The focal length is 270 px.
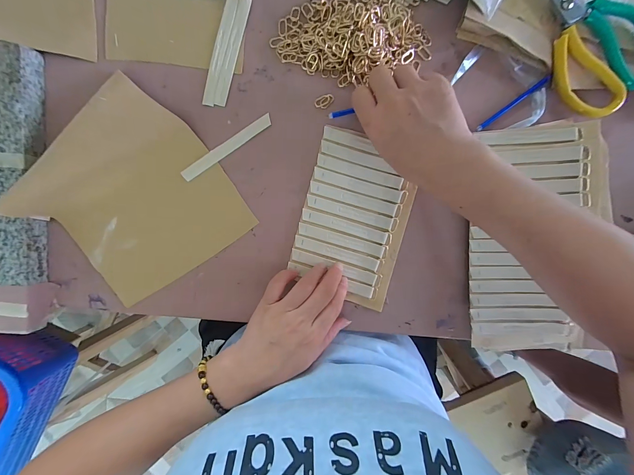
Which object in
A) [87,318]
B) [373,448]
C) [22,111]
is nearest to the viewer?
[373,448]

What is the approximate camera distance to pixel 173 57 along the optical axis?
29.7 cm

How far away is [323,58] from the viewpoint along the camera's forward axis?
289 millimetres

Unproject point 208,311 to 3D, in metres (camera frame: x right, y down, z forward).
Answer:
(-0.127, 0.087, 0.317)

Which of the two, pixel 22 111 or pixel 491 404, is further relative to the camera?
pixel 491 404

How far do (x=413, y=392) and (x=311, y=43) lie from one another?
386mm

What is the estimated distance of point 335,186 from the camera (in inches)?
12.15

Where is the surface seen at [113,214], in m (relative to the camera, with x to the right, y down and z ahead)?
(-0.229, -0.026, 0.305)

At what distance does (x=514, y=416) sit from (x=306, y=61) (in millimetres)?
789

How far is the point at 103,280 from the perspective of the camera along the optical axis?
315 millimetres

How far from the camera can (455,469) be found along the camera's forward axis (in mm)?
180

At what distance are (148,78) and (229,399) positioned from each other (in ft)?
1.133

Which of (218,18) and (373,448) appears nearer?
(373,448)

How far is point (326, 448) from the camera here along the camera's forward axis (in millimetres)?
192

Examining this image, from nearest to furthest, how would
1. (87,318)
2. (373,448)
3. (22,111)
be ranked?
(373,448) < (22,111) < (87,318)

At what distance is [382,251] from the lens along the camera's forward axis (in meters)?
0.313

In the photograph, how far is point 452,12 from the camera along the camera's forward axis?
297mm

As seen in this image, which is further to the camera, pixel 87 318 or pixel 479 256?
pixel 87 318

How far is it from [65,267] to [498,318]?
1.624 ft

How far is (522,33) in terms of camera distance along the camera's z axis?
0.289 meters

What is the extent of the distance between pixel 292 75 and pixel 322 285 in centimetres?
23.2

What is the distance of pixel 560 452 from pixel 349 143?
695 mm

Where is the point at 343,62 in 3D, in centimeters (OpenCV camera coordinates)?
(2.8, -18.6, 28.9)
